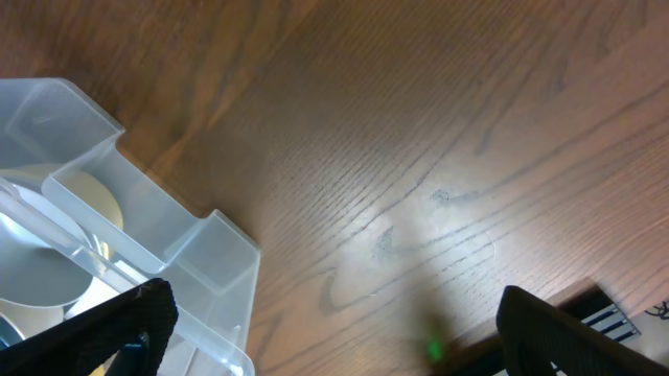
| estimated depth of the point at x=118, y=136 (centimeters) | 29.1 |
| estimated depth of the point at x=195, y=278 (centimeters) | 35.3 |
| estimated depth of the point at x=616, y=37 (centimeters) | 24.6 |
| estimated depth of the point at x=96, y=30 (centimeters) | 25.7 |
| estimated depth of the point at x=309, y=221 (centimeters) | 32.4 |
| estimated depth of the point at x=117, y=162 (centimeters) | 30.1 |
